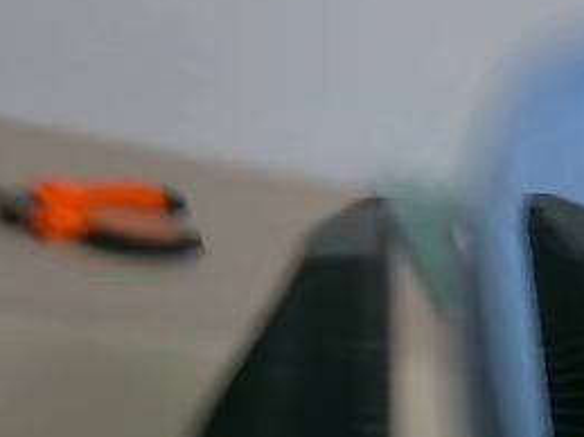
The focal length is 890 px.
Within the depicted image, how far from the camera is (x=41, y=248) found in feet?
1.536

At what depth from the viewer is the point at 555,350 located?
0.078m

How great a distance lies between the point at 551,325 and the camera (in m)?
0.079

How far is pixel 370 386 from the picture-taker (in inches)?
2.64

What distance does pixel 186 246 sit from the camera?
1.660ft

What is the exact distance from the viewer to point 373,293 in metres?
0.074

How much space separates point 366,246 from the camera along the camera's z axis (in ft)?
0.263

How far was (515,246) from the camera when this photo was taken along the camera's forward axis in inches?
3.78
